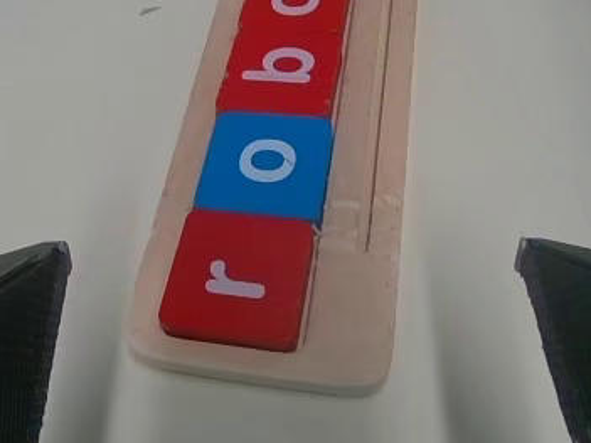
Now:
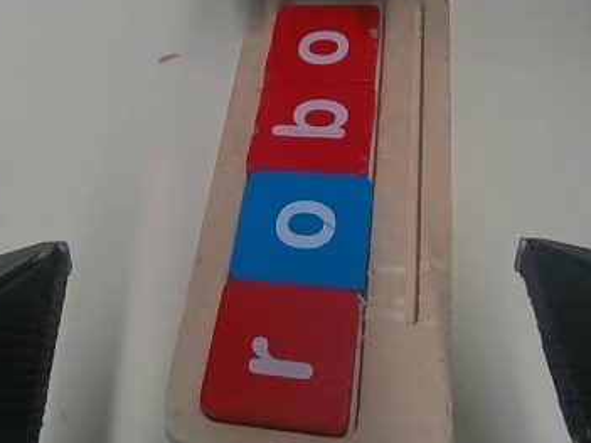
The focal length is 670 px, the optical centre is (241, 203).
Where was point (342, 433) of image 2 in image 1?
[290, 349]
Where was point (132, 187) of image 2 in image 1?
[106, 127]
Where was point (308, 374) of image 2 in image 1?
[261, 294]
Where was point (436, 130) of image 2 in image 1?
[398, 79]
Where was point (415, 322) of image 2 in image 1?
[365, 251]
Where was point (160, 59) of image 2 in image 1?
[141, 12]
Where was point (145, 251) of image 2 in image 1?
[116, 186]
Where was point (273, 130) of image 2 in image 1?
[243, 75]
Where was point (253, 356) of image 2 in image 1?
[210, 277]
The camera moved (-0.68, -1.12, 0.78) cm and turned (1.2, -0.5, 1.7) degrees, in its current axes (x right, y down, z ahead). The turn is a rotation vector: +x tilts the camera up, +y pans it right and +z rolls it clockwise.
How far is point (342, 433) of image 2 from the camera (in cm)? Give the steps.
Same point in image 1: (290, 349)
Lens distortion: small
With the camera's turn undone = (290, 349) rotated by (-1.2, 0.5, -1.7) degrees = (301, 362)
Shift in y = 362 − 433 = -71 px
Pixels from centre = 362 − 203 = 159 px
Depth = (focal length × move down − pixels from centre × move ahead) ÷ shift = (670 × (-1.12) − 159 × 0.78) ÷ (-71) = (-750.4 − 124.02) ÷ (-71) = -874.42 ÷ (-71) = 12.3 cm
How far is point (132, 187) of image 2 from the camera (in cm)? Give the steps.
Same point in image 1: (106, 127)
Lens distortion: small
With the camera's turn undone = (106, 127) rotated by (-1.2, 0.5, -1.7) degrees = (110, 145)
Shift in y = 145 − 187 = -42 px
Pixels from centre = 145 − 203 = -58 px
Depth = (focal length × move down − pixels from centre × move ahead) ÷ shift = (670 × (-1.12) − (-58) × 0.78) ÷ (-42) = (-750.4 − (-45.24)) ÷ (-42) = -705.16 ÷ (-42) = 16.8 cm
